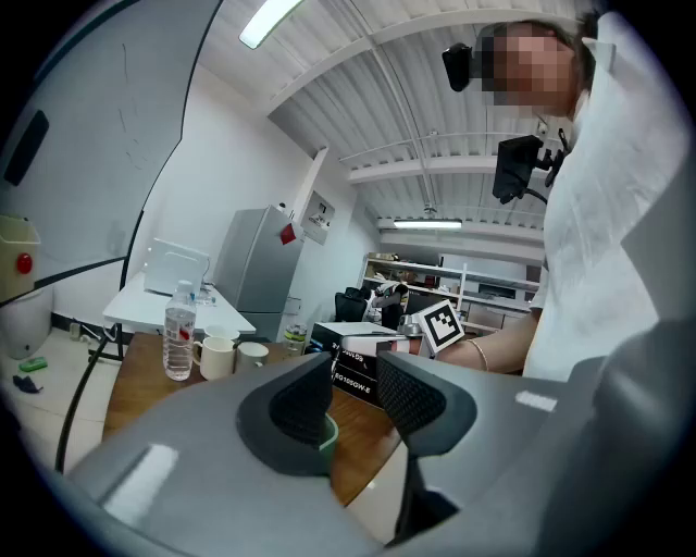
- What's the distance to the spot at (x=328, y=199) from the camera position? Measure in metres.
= 2.37
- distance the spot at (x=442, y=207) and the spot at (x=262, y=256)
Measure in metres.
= 3.21
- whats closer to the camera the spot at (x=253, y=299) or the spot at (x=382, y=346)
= spot at (x=382, y=346)
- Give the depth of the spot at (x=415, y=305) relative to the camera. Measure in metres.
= 2.08
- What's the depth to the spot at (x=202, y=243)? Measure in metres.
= 1.23
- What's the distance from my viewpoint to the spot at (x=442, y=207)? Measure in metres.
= 2.83
